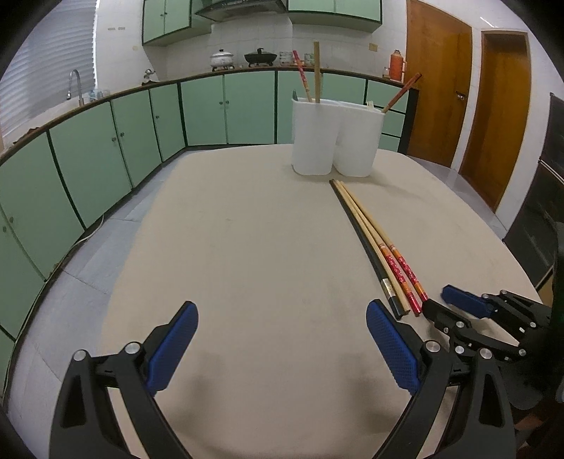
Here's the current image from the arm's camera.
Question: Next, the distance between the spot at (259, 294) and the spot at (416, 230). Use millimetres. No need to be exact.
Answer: Measured in 3D, the distance from the spot at (259, 294) to the spot at (416, 230) is 215 mm.

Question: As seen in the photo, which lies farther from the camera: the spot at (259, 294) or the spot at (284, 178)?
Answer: Between the spot at (259, 294) and the spot at (284, 178), the greater distance from the camera belongs to the spot at (284, 178).

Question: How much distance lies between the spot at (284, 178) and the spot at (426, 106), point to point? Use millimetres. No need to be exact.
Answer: The spot at (284, 178) and the spot at (426, 106) are 2430 mm apart.

